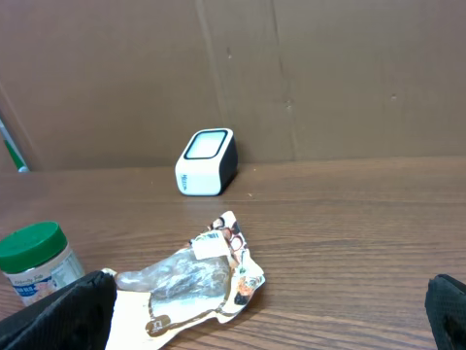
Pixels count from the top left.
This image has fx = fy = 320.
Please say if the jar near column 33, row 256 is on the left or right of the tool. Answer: left
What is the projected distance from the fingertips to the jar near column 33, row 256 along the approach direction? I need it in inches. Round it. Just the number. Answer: 8
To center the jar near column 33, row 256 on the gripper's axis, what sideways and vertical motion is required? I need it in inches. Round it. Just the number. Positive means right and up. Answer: [-11, -6]
